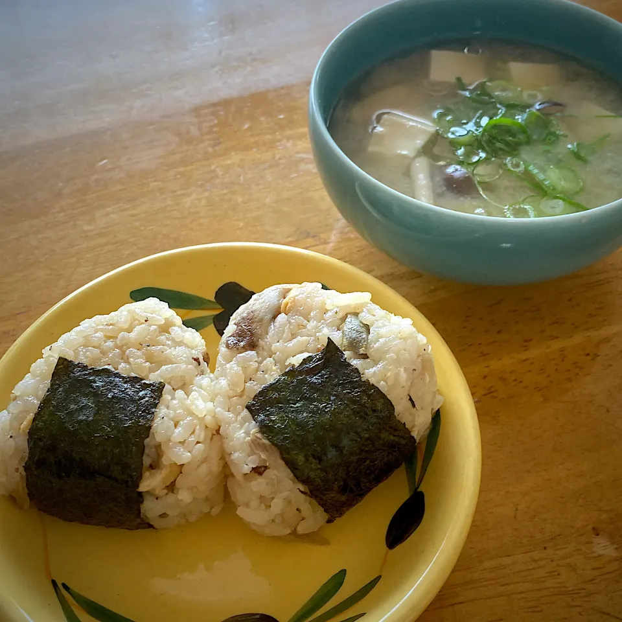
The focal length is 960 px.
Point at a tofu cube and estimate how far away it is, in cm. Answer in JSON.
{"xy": [400, 134], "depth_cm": 34.2}
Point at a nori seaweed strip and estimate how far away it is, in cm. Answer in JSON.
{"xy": [332, 429], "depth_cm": 26.6}
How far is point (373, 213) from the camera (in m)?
0.296
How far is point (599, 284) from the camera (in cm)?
33.7
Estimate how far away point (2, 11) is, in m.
0.458
